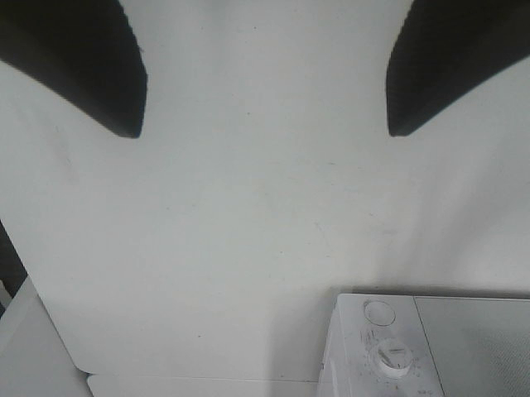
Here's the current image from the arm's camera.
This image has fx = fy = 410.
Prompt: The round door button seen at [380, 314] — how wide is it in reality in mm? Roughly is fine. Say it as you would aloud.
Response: Thirty-five millimetres.

